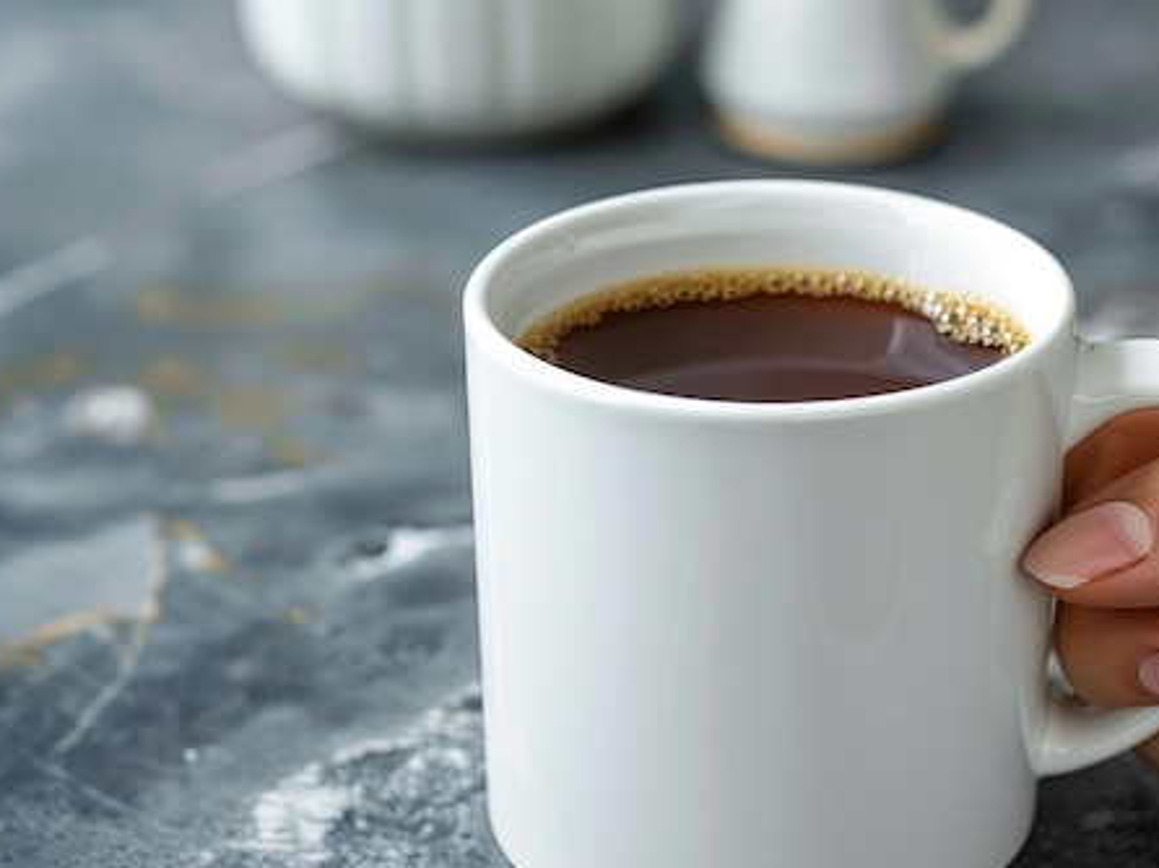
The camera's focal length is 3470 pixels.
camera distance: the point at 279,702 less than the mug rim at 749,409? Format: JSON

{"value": false}

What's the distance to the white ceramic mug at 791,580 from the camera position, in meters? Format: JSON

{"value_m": 0.450}

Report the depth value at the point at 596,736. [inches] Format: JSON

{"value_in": 18.4}

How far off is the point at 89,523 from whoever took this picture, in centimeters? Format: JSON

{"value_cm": 59.1}

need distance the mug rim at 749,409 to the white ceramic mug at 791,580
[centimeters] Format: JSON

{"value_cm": 2.5}

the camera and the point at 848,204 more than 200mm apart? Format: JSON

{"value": true}

